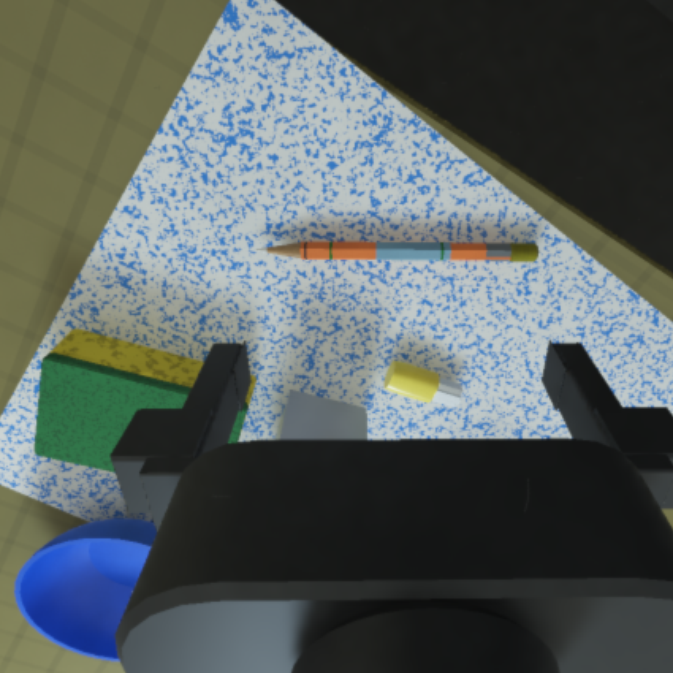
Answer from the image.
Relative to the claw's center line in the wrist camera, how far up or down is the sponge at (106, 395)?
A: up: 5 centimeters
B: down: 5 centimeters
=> B
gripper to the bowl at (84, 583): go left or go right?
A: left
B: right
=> A
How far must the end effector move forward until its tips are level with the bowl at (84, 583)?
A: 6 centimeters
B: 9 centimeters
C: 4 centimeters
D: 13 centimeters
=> A
